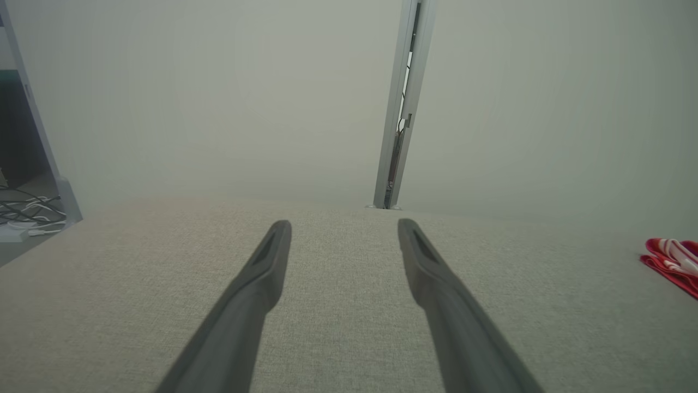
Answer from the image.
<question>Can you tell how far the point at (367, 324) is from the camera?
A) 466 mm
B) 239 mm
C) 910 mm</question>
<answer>B</answer>
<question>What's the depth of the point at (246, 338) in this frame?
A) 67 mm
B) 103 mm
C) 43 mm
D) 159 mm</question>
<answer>A</answer>
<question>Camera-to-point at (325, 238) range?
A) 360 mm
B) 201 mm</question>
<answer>A</answer>
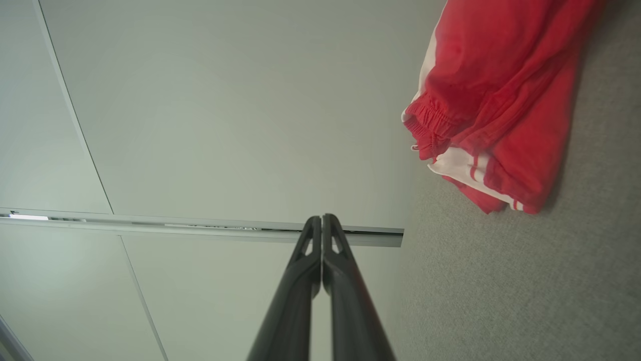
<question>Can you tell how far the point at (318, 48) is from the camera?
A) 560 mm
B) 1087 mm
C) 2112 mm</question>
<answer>A</answer>
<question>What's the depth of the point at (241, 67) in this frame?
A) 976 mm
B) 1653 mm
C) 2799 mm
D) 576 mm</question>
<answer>D</answer>
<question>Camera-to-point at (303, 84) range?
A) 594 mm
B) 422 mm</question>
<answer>A</answer>
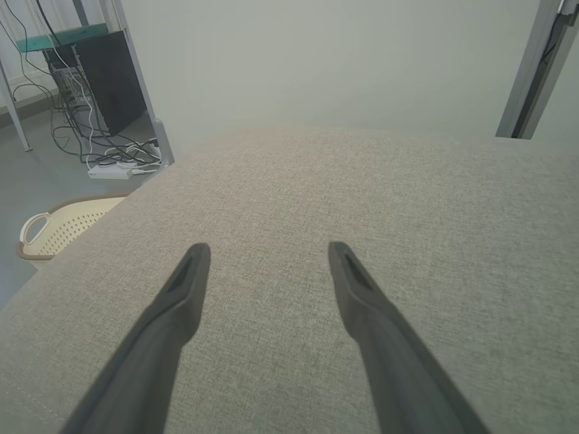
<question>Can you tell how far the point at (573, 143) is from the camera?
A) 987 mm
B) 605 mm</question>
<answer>B</answer>
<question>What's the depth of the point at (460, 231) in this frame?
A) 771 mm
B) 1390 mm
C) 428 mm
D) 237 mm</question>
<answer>D</answer>
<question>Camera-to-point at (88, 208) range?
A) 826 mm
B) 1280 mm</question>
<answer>A</answer>
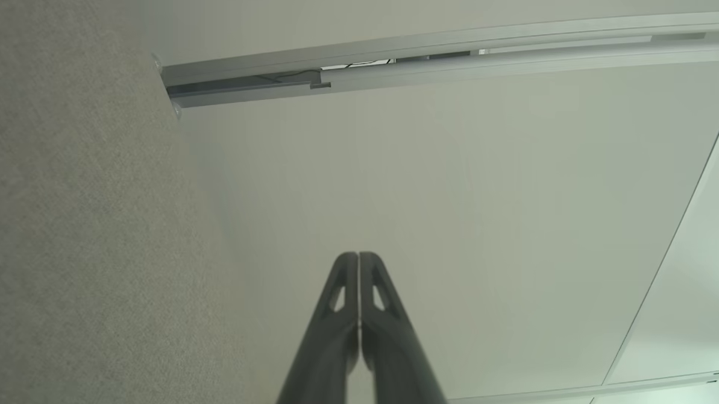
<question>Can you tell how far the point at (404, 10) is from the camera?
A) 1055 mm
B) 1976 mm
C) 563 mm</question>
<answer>C</answer>
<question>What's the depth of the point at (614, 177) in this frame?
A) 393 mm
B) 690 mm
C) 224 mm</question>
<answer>B</answer>
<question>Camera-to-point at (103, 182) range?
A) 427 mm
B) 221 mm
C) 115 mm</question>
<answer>B</answer>
